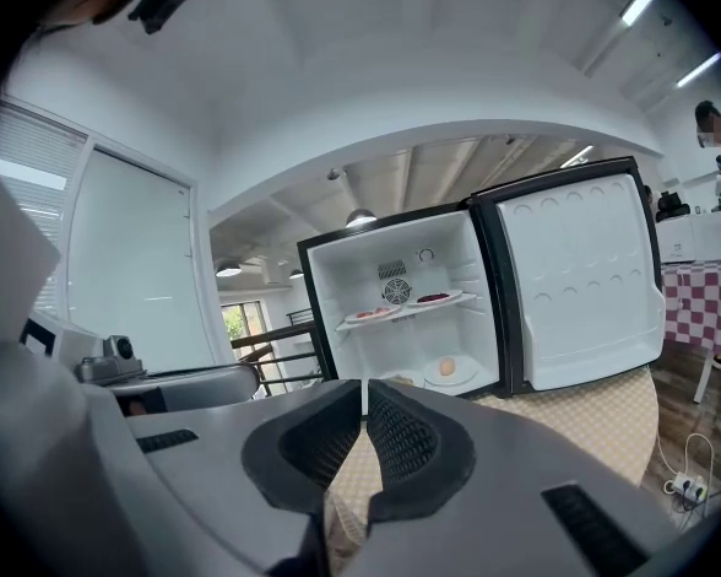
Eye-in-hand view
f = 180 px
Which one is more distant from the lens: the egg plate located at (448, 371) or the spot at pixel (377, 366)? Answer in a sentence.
The spot at pixel (377, 366) is the farther one.
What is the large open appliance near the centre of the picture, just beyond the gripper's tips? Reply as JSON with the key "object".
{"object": "mini fridge"}
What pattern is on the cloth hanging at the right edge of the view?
It has a checked pattern of purplish-red and white squares.
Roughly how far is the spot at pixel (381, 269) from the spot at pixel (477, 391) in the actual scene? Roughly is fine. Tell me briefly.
Looks like 44 cm.
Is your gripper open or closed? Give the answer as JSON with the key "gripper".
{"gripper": "closed"}
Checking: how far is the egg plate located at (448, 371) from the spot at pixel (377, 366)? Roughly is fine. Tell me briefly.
Somewhere around 24 cm.
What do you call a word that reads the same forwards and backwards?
A palindrome
